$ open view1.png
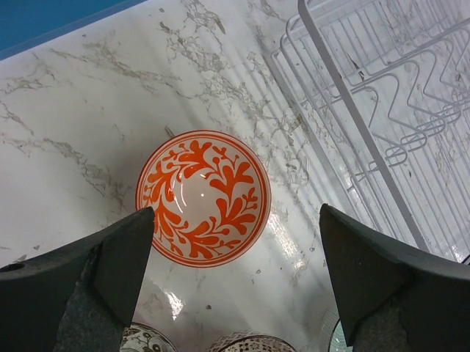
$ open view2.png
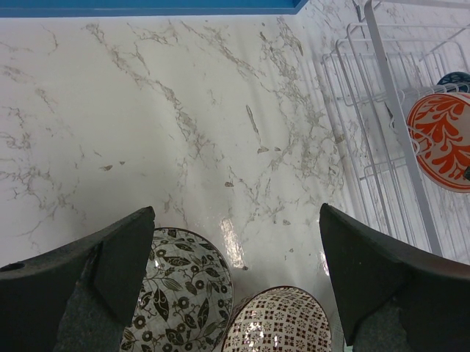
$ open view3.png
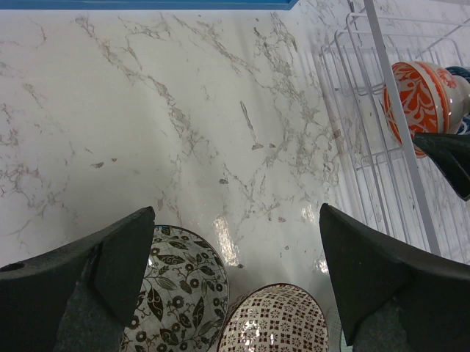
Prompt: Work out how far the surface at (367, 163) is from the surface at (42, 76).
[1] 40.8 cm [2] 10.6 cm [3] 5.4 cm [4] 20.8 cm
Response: [1] 40.8 cm

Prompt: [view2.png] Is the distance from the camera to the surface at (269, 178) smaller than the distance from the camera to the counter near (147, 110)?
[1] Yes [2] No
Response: [2] No

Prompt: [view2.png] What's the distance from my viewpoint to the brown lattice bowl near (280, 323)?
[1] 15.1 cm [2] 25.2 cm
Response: [2] 25.2 cm

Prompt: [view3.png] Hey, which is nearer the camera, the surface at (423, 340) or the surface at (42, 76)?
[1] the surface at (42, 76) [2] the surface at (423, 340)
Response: [2] the surface at (423, 340)

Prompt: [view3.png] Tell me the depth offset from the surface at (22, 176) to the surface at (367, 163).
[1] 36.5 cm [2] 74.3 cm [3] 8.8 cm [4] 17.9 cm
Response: [4] 17.9 cm

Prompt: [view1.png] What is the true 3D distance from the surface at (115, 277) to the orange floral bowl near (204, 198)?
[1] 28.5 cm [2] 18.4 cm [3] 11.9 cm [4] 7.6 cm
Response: [2] 18.4 cm

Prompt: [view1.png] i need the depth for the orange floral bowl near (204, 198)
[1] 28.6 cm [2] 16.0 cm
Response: [1] 28.6 cm

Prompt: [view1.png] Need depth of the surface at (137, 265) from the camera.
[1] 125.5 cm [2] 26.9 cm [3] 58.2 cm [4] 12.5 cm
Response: [4] 12.5 cm

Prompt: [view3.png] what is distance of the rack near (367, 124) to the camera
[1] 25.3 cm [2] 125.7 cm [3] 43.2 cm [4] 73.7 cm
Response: [3] 43.2 cm

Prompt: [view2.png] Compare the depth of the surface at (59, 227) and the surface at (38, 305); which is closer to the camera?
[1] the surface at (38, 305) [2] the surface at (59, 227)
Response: [1] the surface at (38, 305)

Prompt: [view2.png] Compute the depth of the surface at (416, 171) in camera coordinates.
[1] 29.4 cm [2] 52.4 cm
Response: [1] 29.4 cm

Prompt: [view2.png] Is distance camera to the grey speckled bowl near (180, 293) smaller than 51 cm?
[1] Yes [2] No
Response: [1] Yes

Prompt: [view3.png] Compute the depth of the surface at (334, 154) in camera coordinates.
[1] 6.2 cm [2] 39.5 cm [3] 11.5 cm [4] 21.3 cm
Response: [2] 39.5 cm

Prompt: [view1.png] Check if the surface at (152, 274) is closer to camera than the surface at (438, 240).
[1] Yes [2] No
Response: [1] Yes

